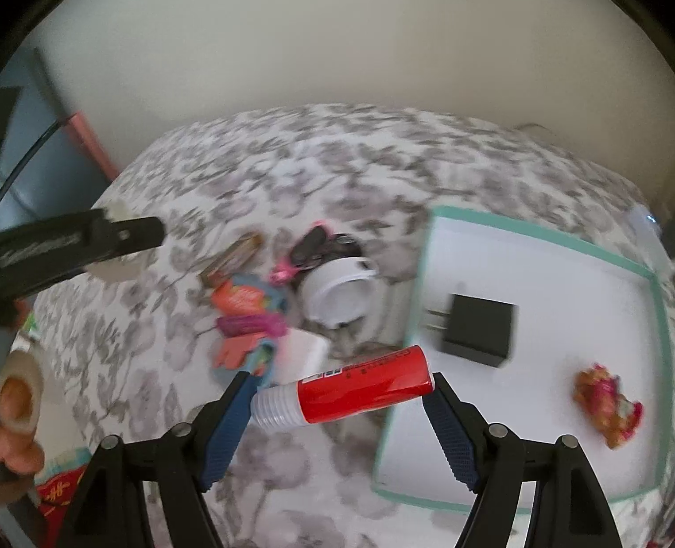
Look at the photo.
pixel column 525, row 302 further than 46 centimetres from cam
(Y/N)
N

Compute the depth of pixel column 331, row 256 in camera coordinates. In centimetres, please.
22.7 centimetres

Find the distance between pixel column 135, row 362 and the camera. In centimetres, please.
22.9 centimetres

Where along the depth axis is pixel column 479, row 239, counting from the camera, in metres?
0.235 metres

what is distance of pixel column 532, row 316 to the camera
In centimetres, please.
18.4 centimetres

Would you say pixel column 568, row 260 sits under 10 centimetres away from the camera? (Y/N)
N

